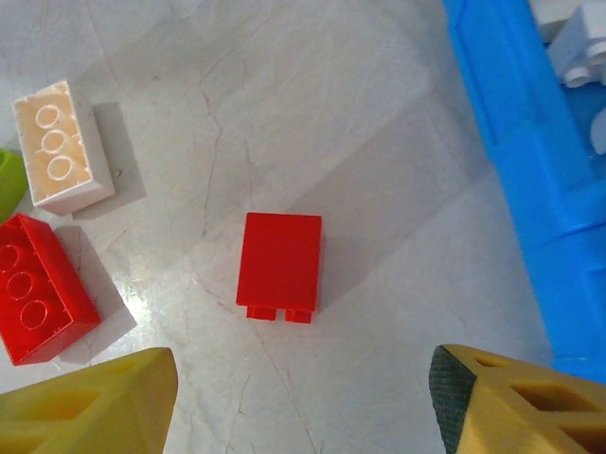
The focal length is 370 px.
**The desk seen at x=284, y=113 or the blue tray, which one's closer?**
Looking at the blue tray and the desk, the camera sits closer to the blue tray.

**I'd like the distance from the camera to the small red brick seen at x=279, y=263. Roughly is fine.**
As far as I can tell, the small red brick seen at x=279, y=263 is 0.15 m from the camera.

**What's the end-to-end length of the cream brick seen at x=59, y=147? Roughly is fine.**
Physically, the cream brick seen at x=59, y=147 is about 0.07 m in length.

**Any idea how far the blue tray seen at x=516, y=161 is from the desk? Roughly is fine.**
In the real scene, the blue tray and the desk are separated by 0.12 m, point to point.

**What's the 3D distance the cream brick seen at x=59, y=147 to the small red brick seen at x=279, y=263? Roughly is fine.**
The segment joining the cream brick seen at x=59, y=147 and the small red brick seen at x=279, y=263 has a length of 0.13 m.

